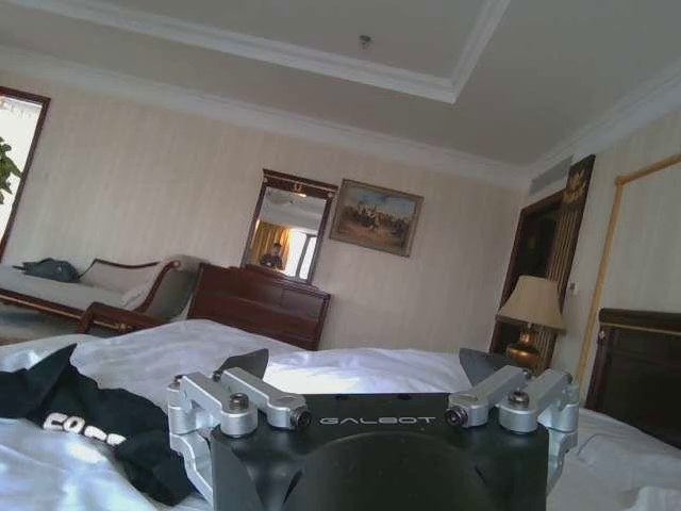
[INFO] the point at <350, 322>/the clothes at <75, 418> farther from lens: the point at <350, 322>
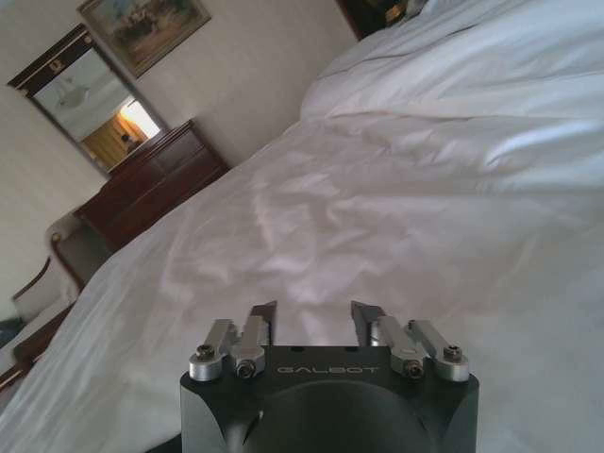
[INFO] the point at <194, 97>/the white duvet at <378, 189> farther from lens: the point at <194, 97>
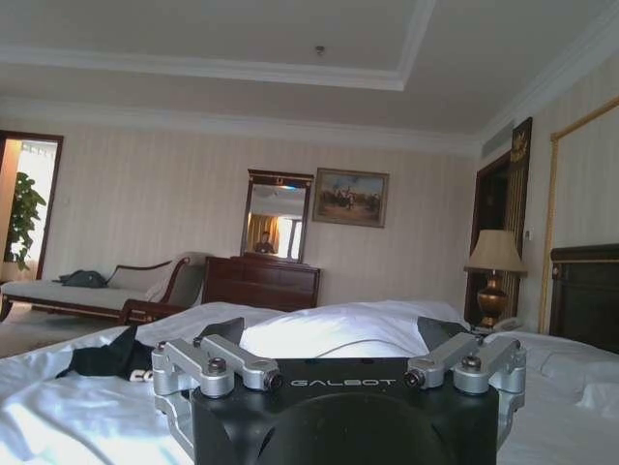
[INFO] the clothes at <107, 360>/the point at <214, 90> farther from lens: the point at <214, 90>
